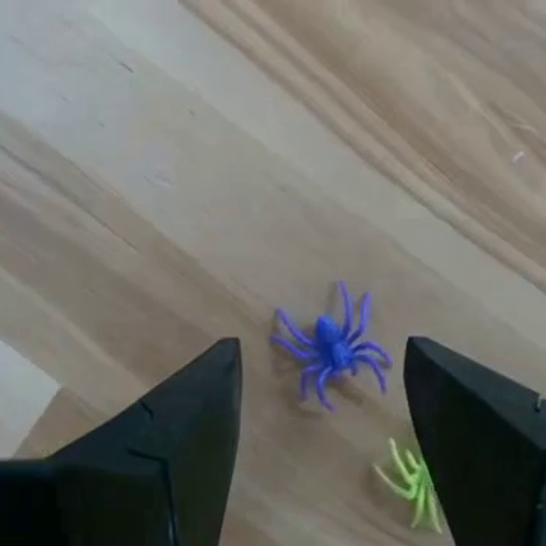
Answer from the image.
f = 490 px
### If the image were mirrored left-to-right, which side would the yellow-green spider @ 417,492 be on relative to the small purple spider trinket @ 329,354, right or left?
left

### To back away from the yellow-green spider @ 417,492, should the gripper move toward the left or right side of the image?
left

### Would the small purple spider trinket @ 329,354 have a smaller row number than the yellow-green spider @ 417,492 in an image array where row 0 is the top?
yes

